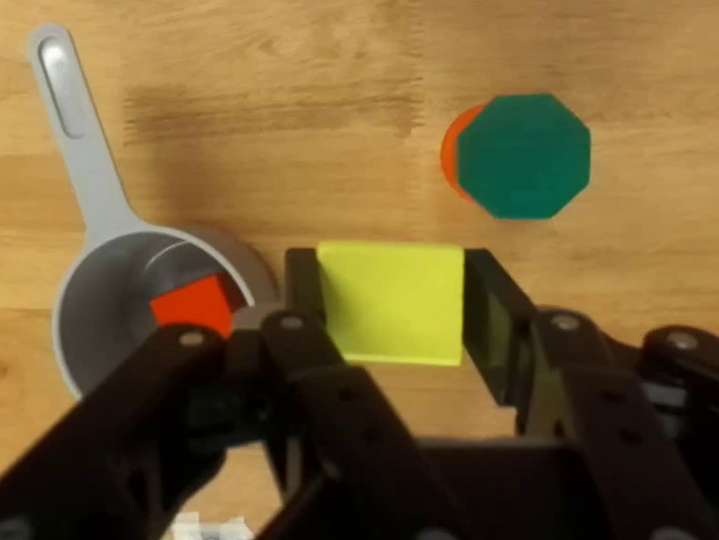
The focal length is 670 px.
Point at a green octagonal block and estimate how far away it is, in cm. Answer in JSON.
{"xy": [523, 145], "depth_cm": 19.7}
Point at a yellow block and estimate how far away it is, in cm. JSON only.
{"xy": [390, 281], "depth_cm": 15.6}
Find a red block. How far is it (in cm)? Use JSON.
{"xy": [204, 301], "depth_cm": 27.5}
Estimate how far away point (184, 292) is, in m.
0.276
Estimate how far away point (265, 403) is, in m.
0.119
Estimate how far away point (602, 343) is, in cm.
12.0
